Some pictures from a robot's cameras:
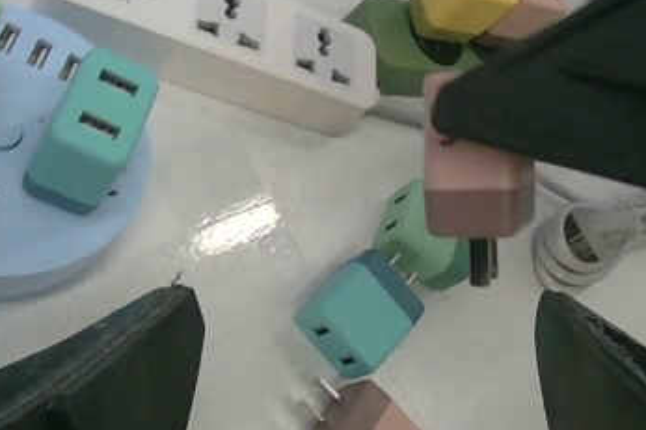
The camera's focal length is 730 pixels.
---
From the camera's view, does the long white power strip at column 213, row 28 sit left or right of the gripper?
Left
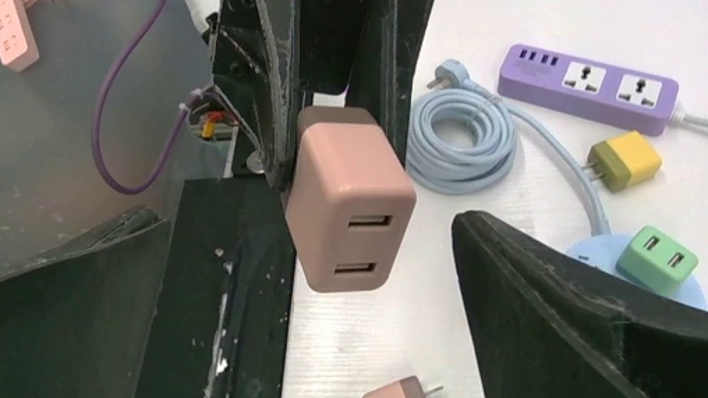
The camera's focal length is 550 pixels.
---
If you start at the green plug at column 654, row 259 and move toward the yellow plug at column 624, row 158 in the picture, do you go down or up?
Up
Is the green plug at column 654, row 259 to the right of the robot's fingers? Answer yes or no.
Yes
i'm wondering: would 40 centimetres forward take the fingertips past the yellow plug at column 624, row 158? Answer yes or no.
Yes
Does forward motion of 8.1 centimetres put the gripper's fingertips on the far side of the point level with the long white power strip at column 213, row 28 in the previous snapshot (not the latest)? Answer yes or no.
No
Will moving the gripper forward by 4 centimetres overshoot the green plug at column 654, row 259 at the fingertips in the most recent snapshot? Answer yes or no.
No
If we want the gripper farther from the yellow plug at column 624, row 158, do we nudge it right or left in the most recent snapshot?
Left
